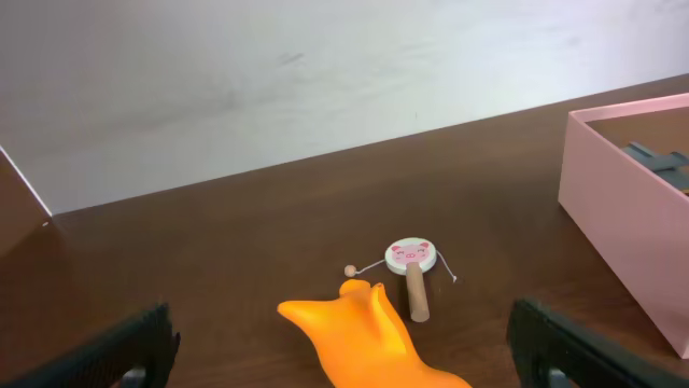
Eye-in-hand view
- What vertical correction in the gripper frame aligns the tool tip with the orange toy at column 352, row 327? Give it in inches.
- down by 4.0 inches
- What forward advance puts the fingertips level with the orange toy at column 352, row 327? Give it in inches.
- 3.7 inches
